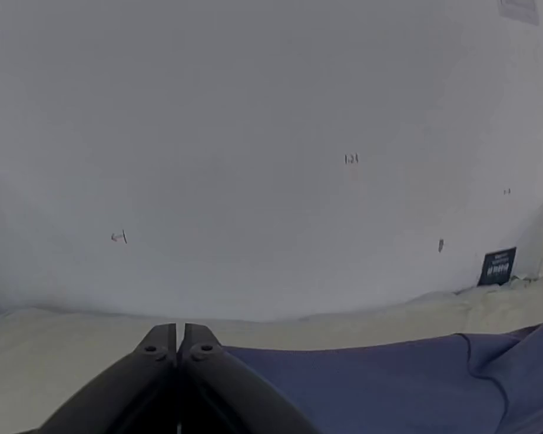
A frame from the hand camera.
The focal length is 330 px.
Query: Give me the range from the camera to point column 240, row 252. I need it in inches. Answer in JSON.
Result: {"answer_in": 36.6}
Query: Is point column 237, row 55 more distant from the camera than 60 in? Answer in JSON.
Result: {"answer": false}
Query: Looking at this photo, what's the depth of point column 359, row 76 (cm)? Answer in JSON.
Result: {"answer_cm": 80.2}
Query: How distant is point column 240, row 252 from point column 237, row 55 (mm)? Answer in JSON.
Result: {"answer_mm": 521}
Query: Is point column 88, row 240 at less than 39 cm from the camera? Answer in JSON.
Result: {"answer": false}
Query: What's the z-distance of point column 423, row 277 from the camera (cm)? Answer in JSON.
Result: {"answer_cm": 104.8}
